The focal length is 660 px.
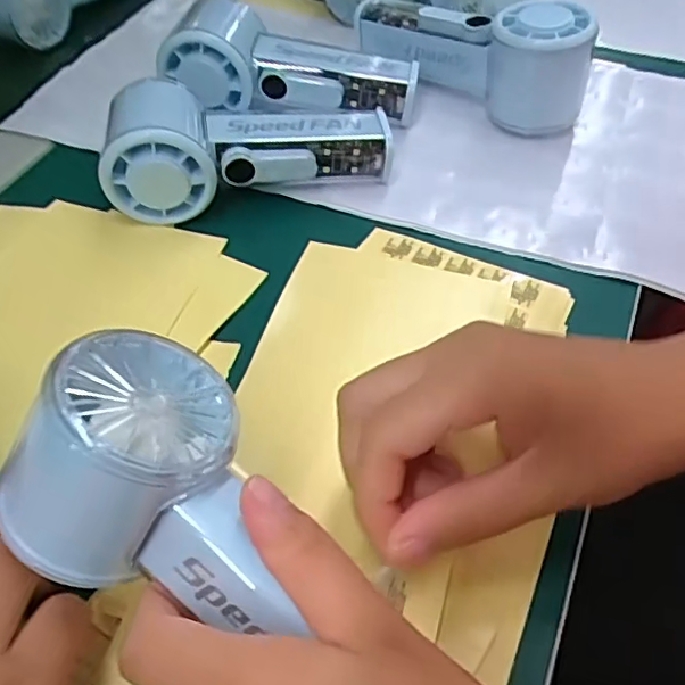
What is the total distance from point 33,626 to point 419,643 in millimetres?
113

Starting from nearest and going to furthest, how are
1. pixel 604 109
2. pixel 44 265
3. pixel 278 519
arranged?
pixel 278 519
pixel 44 265
pixel 604 109

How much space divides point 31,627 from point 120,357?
8.1cm

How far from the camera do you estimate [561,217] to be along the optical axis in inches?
14.14

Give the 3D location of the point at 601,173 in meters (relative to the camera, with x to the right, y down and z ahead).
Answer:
(0.149, -0.097, 0.380)

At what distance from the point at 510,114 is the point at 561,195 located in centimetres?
6.2

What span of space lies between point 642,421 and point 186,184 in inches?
9.68

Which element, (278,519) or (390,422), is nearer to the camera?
(278,519)

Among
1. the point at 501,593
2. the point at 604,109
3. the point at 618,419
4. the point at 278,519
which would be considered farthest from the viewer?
the point at 604,109

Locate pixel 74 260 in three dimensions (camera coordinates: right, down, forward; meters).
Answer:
(-0.148, -0.046, 0.366)

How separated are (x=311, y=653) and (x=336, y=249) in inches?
8.73

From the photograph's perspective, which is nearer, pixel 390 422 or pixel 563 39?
pixel 390 422

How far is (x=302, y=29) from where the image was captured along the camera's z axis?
19.77 inches

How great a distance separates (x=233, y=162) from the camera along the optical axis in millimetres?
348

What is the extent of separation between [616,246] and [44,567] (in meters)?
0.297

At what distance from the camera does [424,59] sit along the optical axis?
422mm

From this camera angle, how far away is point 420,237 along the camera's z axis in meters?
0.353

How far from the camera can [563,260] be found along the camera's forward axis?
0.338 meters

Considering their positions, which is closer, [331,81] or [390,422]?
[390,422]

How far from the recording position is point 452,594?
239 millimetres

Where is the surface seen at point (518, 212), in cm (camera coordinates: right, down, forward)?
(9.6, -7.1, 36.2)

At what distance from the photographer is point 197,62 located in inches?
15.11

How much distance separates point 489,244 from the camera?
1.131 feet
